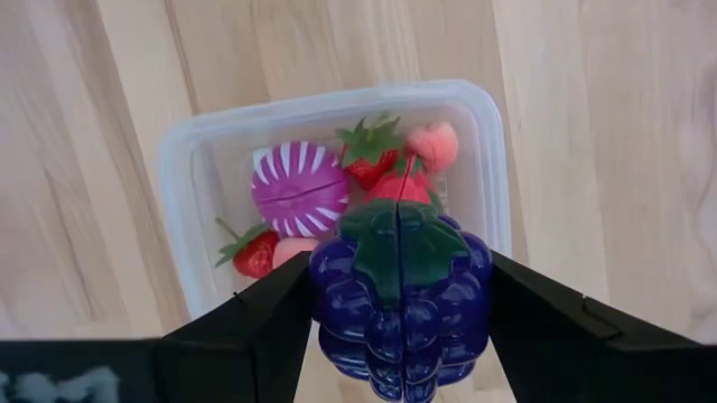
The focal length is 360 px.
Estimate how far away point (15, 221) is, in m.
0.255
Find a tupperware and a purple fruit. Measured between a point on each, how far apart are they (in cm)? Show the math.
Tupperware: pixel (427, 102), depth ≈ 17.4 cm
Purple fruit: pixel (299, 179), depth ≈ 19.0 cm
Offset in the image plane ≈ 7.3 cm
Depth offset = 19.0 - 17.4 = 1.6 cm
Distance = √(offset in the image plane² + depth offset²) = √(7.3² + 1.6²) = 7.5 cm
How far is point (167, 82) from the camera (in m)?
0.230
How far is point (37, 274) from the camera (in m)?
0.261
